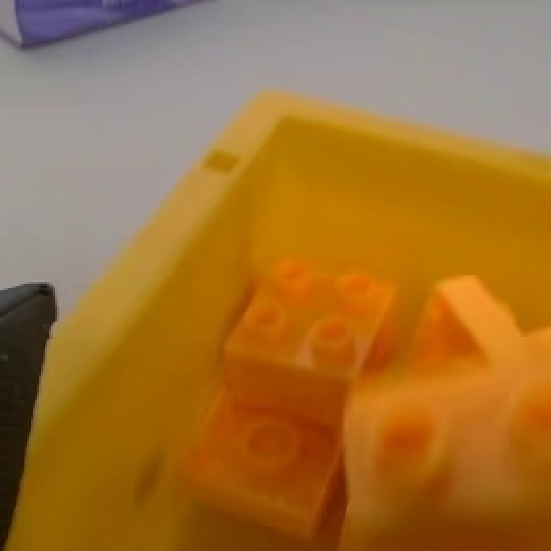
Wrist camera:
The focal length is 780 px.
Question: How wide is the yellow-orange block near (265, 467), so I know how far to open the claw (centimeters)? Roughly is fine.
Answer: About 3 cm.

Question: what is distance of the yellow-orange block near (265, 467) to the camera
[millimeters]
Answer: About 172 mm.

